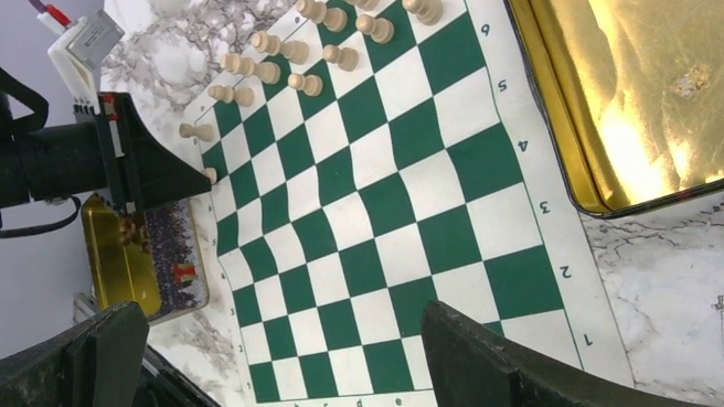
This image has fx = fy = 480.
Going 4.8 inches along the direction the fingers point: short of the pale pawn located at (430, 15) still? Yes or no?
yes
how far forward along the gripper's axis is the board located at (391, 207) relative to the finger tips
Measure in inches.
6 inches
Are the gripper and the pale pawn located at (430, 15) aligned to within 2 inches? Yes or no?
no
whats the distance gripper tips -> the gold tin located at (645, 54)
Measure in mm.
216 millimeters
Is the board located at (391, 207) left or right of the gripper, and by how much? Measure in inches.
3 inches to the right
